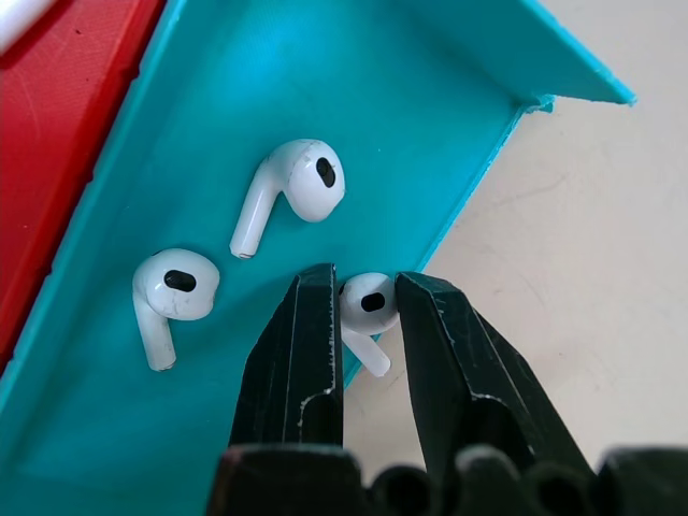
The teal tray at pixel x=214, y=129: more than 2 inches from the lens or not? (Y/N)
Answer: Y.
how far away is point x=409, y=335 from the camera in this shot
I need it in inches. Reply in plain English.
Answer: Point x=409, y=335 is at a depth of 3.6 inches.
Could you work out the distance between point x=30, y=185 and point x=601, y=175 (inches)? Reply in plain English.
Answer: Measured in 3D, the distance from point x=30, y=185 to point x=601, y=175 is 5.4 inches.
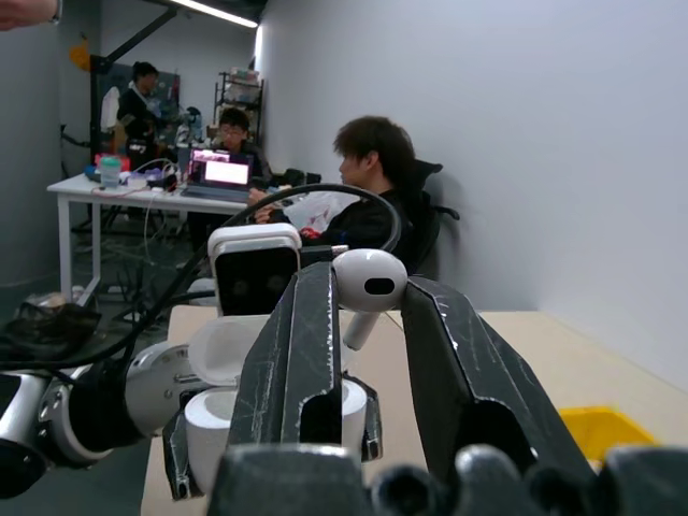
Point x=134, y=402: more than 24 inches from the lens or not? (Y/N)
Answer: N.
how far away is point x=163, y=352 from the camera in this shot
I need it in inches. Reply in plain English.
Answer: Point x=163, y=352 is at a depth of 11.5 inches.
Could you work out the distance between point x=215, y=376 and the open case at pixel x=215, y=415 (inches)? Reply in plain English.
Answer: Measured in 3D, the distance from point x=215, y=376 to the open case at pixel x=215, y=415 is 1.1 inches.
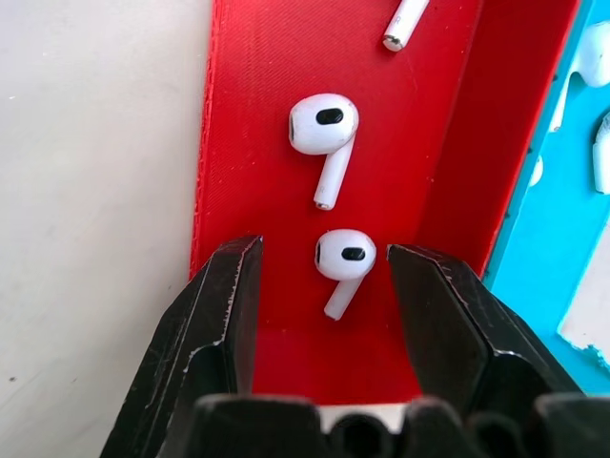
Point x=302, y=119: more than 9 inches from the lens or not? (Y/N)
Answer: N.
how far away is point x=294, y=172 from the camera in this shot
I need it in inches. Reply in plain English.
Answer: Point x=294, y=172 is at a depth of 4.2 inches.
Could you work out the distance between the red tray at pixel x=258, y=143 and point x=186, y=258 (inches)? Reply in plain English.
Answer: Measured in 3D, the distance from the red tray at pixel x=258, y=143 to point x=186, y=258 is 1.5 inches.
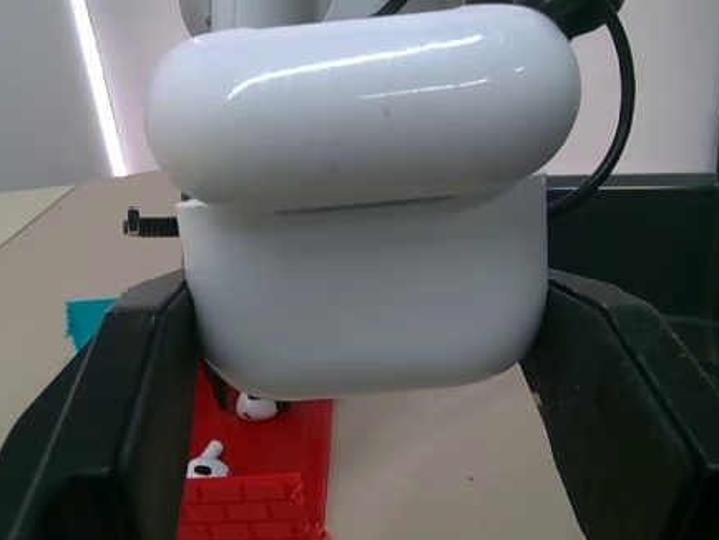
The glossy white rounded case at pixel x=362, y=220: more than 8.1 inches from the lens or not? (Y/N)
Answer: N.
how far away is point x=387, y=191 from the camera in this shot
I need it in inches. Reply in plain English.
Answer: Point x=387, y=191 is at a depth of 3.0 inches.
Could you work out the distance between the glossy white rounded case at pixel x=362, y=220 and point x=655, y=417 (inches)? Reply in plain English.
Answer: Measured in 3D, the distance from the glossy white rounded case at pixel x=362, y=220 to point x=655, y=417 is 1.5 inches.
